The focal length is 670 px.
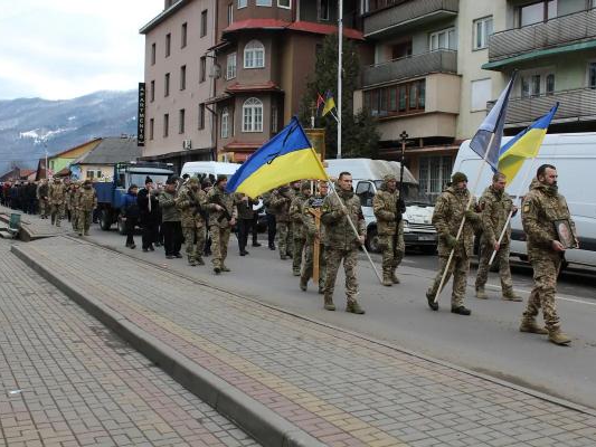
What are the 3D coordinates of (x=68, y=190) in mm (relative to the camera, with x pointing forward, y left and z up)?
(26089, 8897, 1280)

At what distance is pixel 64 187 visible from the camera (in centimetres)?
2759

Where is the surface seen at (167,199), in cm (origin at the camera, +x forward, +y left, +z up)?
(1546, 301, 55)

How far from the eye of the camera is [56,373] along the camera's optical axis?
5988 millimetres

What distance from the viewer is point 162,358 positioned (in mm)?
6200

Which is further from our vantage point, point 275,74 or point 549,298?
point 275,74

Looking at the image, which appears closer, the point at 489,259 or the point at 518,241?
the point at 489,259

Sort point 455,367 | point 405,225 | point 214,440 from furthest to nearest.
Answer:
point 405,225 → point 455,367 → point 214,440

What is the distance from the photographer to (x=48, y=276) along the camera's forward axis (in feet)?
39.2

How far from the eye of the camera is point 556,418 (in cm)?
463

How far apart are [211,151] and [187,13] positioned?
1152 cm

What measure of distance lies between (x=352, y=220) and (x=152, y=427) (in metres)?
4.96

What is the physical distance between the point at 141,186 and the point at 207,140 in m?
20.3

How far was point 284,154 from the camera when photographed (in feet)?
31.9

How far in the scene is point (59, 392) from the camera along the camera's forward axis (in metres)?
5.44

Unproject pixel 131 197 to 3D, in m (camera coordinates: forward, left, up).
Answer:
(19.44, 4.82, 0.76)

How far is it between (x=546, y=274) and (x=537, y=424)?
308cm

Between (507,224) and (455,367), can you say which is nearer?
(455,367)

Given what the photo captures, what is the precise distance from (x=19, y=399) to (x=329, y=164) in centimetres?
1671

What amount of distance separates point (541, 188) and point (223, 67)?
3497 centimetres

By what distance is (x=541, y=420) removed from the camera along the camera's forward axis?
15.0ft

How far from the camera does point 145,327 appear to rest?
7303 mm

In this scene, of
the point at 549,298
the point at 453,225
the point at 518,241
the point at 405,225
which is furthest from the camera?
the point at 405,225
